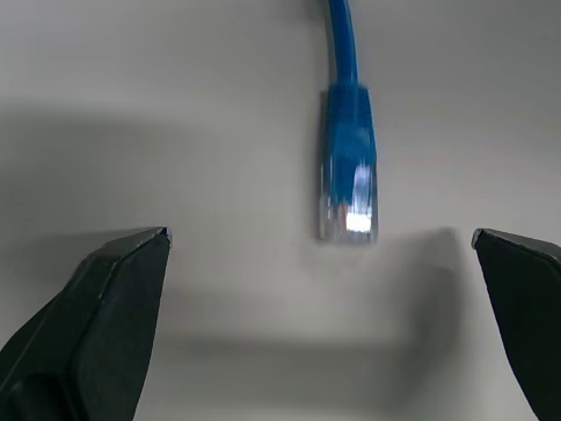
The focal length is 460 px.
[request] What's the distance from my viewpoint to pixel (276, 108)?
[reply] 0.109 meters
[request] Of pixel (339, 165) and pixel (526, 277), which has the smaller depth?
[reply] pixel (526, 277)
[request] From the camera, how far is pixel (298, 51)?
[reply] 0.111 meters
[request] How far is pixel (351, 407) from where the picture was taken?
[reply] 0.101 meters
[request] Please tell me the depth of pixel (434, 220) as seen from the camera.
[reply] 0.109 meters
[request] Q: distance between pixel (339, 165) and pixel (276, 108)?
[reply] 0.021 meters
